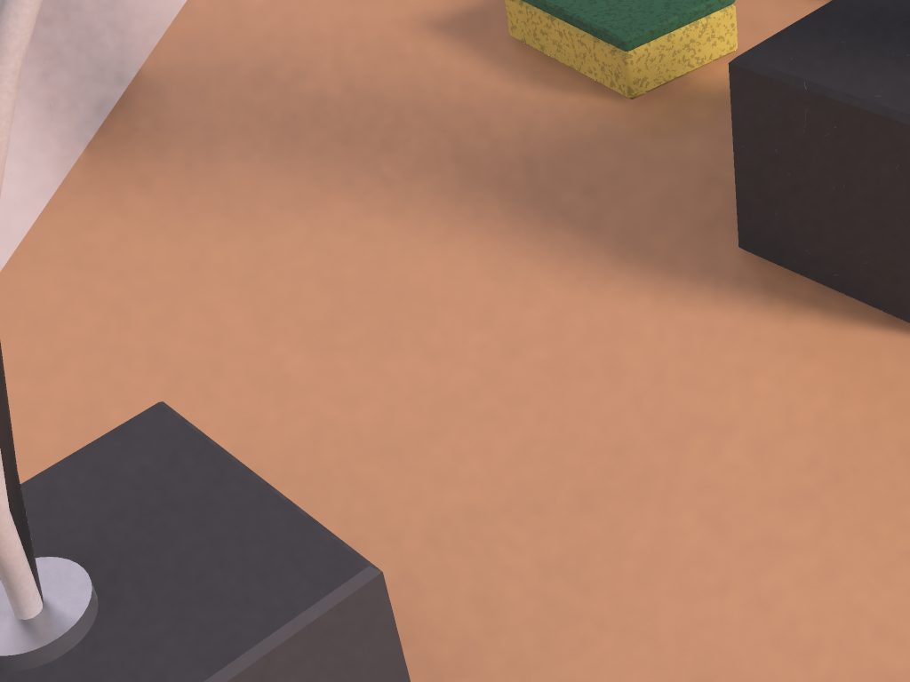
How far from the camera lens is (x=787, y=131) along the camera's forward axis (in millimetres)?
501

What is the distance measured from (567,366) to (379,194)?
5.50 inches

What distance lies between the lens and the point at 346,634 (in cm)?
35.4

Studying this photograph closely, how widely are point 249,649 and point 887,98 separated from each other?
0.26m

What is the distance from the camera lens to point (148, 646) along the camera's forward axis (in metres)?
0.34

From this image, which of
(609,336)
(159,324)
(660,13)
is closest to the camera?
(609,336)

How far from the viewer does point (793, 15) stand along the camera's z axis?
685 millimetres

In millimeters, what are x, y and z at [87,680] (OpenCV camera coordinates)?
(-79, 73, 339)

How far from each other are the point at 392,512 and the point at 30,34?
0.796ft

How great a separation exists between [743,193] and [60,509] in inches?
10.19

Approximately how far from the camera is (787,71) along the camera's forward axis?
492mm

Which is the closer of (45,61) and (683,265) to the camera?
(683,265)

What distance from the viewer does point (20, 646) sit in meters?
0.34

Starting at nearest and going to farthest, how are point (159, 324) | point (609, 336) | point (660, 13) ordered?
1. point (609, 336)
2. point (159, 324)
3. point (660, 13)

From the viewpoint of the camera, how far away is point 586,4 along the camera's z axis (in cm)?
66.0

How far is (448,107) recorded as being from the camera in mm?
666

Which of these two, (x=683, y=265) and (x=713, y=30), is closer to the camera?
(x=683, y=265)

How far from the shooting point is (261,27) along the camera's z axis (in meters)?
0.76

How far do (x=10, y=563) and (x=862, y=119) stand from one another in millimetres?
281

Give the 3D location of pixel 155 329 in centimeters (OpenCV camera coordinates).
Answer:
(-10.7, -0.4, 56.7)

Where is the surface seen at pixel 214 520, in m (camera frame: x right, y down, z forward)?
(-0.057, 0.042, 0.374)

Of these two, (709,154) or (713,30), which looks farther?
(713,30)

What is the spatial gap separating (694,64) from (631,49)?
0.119 feet
